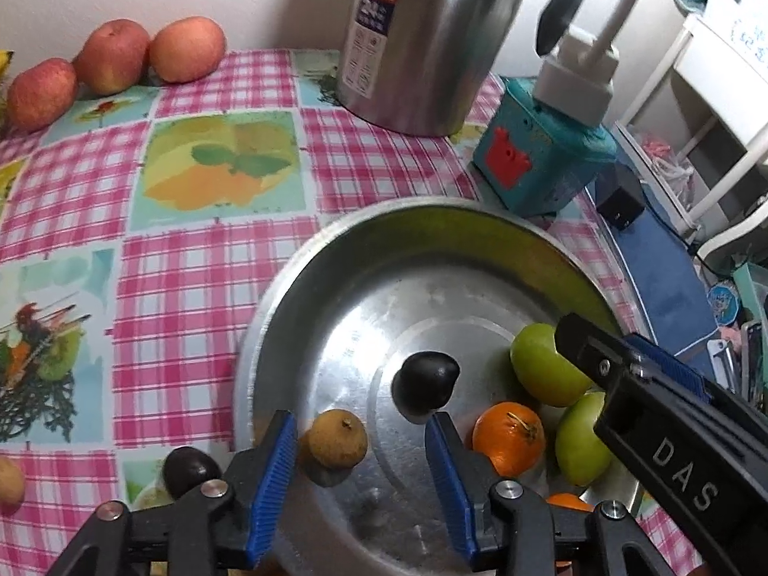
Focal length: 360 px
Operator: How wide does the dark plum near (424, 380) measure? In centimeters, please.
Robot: 2.8 cm
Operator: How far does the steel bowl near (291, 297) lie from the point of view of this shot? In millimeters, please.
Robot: Its depth is about 159 mm.
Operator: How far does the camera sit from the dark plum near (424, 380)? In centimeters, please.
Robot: Maybe 16.5 cm.
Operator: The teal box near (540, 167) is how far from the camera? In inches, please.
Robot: Roughly 8.1 in.
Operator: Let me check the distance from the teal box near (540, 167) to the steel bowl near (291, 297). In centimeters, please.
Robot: Approximately 18.5 cm.
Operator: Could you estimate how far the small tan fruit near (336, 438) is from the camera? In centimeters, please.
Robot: Close to 14.6 cm.
